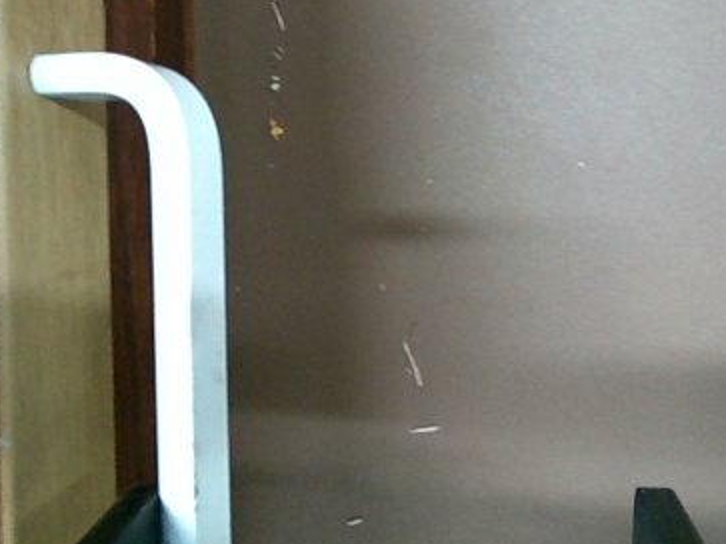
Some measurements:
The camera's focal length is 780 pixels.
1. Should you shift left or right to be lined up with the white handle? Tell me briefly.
Left, I think.
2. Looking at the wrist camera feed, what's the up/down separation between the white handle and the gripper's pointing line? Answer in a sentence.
Move 0.073m up.
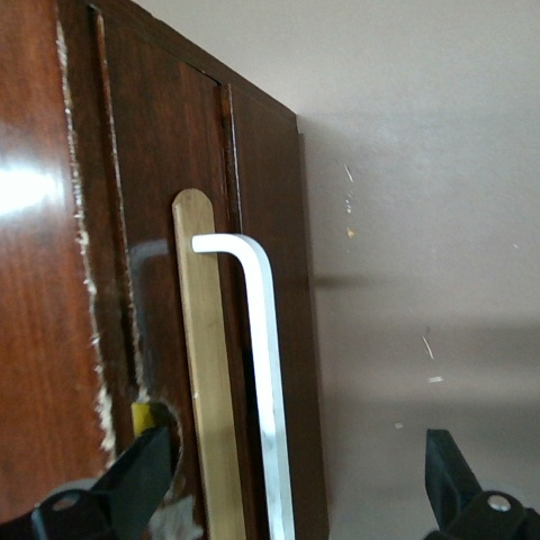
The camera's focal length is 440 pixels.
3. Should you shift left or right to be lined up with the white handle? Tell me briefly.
Left, I think.
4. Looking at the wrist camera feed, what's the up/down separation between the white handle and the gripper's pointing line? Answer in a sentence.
Move 0.072m up.
